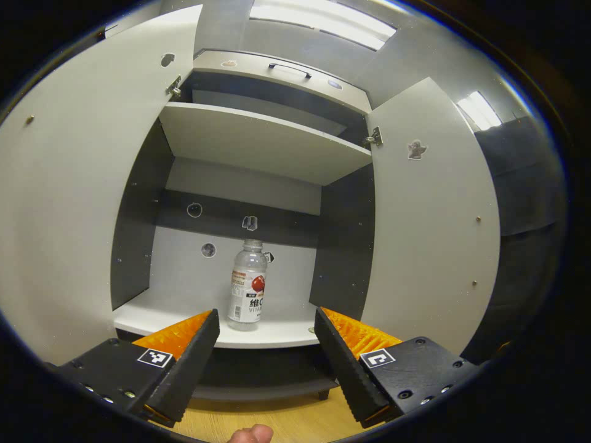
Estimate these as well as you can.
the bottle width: 61 mm.
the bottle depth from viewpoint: 323 mm.
